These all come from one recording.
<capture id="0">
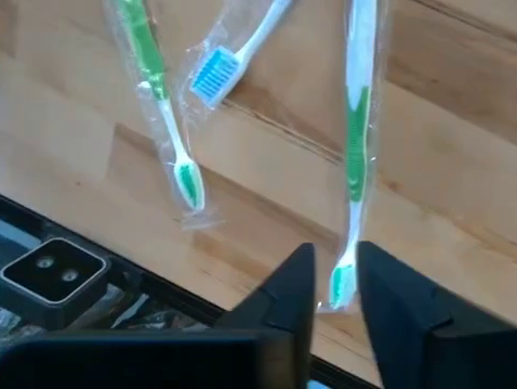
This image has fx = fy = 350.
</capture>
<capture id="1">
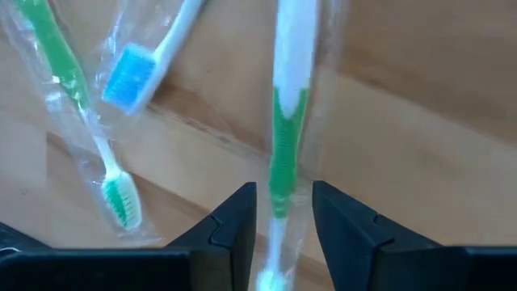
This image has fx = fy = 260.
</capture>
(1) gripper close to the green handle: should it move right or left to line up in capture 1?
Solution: left
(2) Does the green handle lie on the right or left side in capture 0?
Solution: right
